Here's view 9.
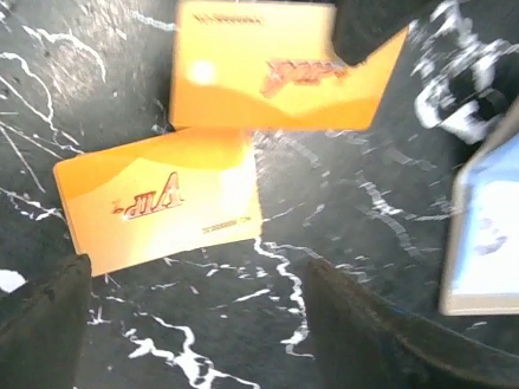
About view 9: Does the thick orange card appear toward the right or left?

left

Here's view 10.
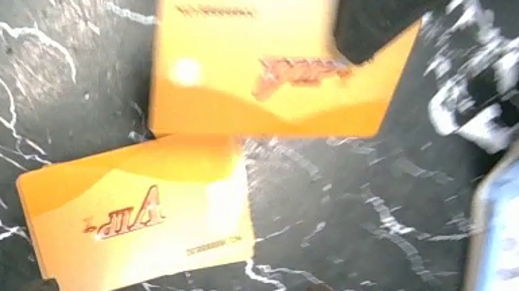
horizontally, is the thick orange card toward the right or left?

left

